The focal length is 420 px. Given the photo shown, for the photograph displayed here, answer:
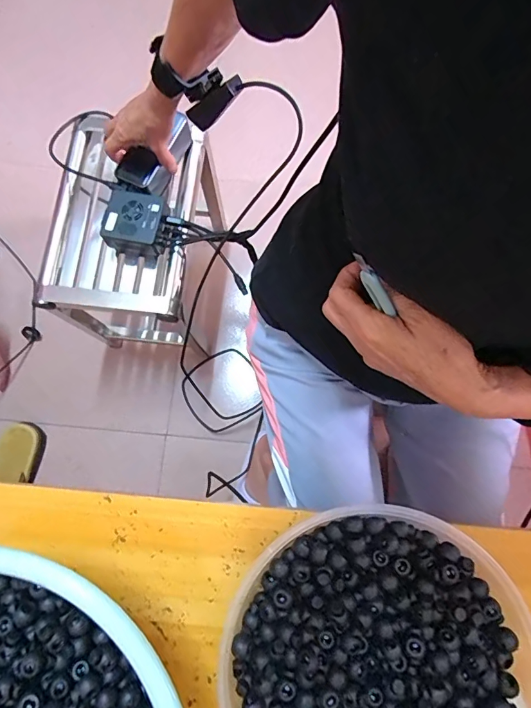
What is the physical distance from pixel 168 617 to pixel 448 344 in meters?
0.307

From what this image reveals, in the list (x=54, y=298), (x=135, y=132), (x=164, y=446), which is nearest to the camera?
(x=135, y=132)

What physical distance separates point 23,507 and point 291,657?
25.8cm

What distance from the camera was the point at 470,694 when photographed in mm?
304

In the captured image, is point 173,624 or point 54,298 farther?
point 54,298

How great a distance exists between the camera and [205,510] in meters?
0.361

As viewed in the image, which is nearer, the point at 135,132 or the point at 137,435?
the point at 135,132

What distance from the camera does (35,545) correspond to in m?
0.363

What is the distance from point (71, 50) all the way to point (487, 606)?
185.6cm

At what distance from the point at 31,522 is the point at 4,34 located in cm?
151.6

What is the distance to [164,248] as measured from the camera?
2.015ft

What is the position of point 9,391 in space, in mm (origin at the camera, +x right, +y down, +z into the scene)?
(-546, 79, 889)

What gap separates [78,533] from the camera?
363 millimetres

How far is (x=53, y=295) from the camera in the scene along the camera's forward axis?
0.594 meters

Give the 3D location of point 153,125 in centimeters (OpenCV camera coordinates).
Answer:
(-13.9, -28.3, 51.3)

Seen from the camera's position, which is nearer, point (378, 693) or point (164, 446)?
point (378, 693)

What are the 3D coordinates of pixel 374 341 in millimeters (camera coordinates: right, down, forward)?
(77, -9, 296)

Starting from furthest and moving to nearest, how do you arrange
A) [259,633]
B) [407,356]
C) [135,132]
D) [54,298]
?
[54,298] > [135,132] > [259,633] > [407,356]

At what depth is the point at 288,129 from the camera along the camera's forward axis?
2.808 feet

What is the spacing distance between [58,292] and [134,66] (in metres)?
1.444

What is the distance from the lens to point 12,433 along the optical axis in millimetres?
849

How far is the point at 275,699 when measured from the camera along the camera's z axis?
30.7cm

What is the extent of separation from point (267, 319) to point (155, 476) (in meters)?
0.546
